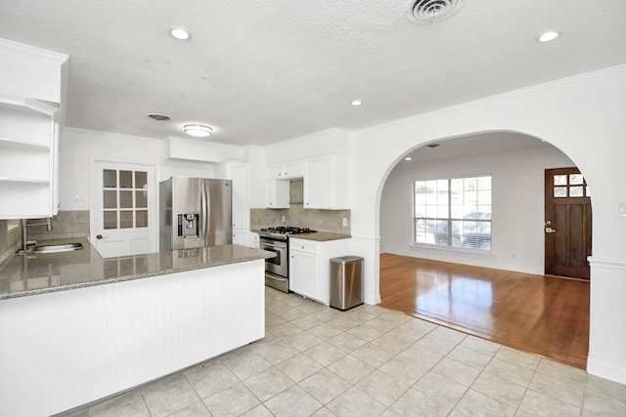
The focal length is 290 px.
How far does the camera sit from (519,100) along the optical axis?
2725mm

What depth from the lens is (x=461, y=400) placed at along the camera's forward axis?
2.05 meters

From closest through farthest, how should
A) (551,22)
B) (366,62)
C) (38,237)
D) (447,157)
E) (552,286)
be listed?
(551,22) → (366,62) → (38,237) → (552,286) → (447,157)

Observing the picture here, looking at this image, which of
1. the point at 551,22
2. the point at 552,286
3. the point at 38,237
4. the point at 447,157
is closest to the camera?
the point at 551,22

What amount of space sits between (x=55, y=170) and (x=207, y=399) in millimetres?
2025

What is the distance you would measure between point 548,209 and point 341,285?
181 inches

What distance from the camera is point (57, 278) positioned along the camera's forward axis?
6.05 feet

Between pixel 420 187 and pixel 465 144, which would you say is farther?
pixel 420 187

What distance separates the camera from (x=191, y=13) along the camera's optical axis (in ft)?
5.36

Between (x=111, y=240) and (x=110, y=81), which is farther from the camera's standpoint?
(x=111, y=240)

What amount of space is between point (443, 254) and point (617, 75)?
517 cm

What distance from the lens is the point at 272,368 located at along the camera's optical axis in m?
2.43

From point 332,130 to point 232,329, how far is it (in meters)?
2.83

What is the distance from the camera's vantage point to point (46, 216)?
2.14 m

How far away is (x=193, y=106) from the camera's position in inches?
126

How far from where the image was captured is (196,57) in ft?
6.99

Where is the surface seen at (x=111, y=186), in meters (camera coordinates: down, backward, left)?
(-0.34, -4.34, 3.02)

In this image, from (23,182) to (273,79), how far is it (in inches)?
78.4

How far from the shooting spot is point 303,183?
194 inches

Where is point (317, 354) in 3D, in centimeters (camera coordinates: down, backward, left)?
(134, -267, -4)

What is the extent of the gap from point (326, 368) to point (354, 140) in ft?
9.83

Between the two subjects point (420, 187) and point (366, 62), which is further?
point (420, 187)

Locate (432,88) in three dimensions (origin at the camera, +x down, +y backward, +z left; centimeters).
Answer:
(-112, -269, -111)
